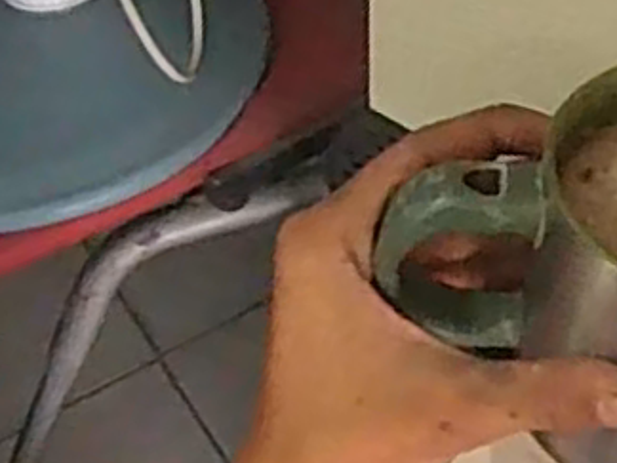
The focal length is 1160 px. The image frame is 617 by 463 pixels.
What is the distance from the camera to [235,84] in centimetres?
68.1

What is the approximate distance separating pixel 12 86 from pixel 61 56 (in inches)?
1.31

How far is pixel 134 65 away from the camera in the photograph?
680 mm

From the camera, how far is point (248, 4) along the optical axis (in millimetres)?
719

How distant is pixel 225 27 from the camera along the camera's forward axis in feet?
2.293

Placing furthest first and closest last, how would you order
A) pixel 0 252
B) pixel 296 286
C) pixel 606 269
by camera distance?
pixel 0 252
pixel 296 286
pixel 606 269

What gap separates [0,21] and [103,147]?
0.097 meters

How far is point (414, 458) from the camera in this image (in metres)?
0.329

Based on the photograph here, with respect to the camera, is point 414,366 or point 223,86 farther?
point 223,86

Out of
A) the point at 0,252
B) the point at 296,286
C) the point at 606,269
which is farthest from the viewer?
the point at 0,252

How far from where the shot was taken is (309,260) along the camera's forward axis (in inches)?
13.37

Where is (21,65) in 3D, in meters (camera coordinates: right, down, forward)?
(-0.164, -0.095, 0.683)

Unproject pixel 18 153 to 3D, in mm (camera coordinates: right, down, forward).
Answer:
(-162, -44, 665)

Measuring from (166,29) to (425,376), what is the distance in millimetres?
396

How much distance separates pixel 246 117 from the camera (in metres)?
0.659

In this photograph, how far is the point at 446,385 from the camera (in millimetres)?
325

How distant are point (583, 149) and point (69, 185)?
1.289 feet

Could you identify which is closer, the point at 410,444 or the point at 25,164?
the point at 410,444

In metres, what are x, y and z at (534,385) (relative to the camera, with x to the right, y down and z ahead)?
(0.062, 0.042, 0.313)

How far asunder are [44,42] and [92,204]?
11.3cm

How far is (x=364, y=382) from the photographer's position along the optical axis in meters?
0.332

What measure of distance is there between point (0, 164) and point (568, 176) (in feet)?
1.372
